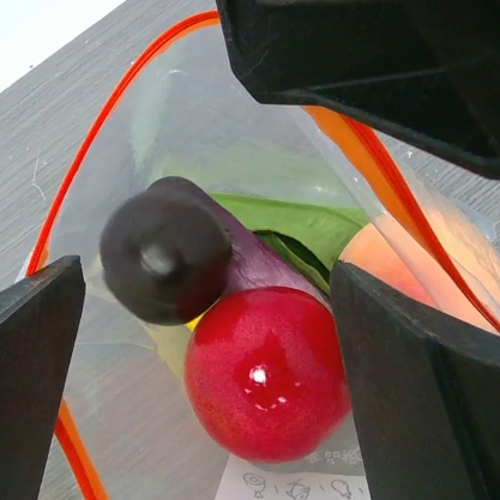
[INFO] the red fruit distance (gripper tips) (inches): 2.9
